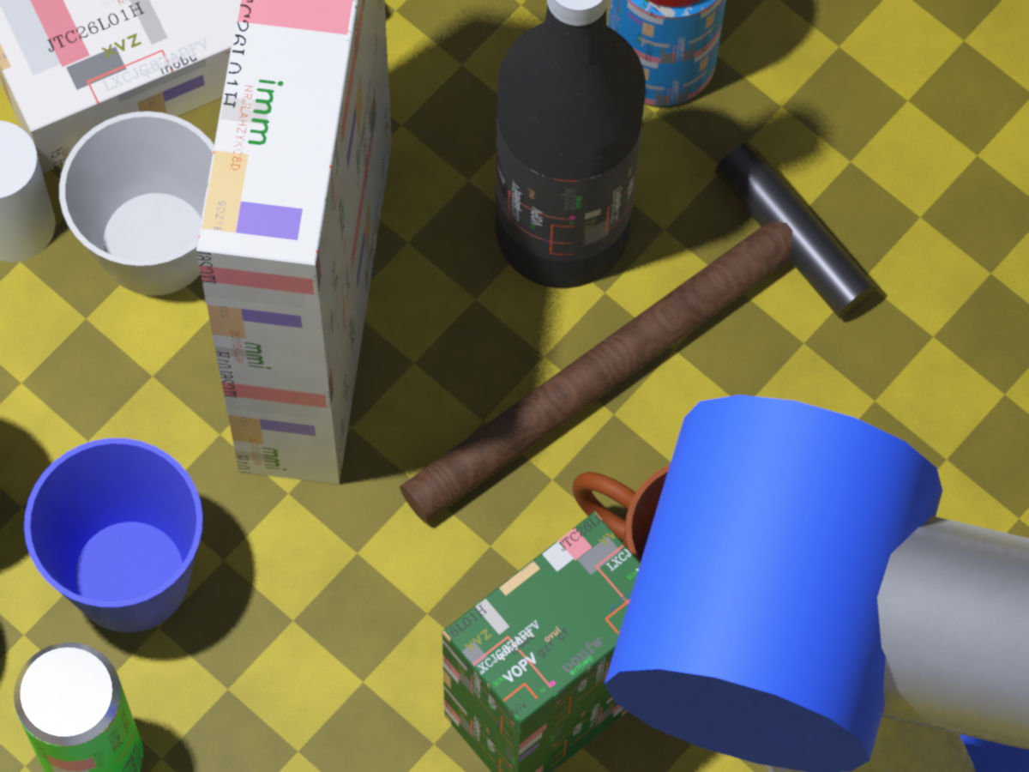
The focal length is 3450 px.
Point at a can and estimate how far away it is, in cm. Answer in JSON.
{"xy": [76, 711], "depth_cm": 170.2}
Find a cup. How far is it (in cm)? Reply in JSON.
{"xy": [140, 198], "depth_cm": 193.9}
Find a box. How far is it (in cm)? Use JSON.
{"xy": [541, 654], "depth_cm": 168.5}
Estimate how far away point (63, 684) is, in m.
1.71
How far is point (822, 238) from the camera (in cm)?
191.2
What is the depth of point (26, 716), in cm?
170.1
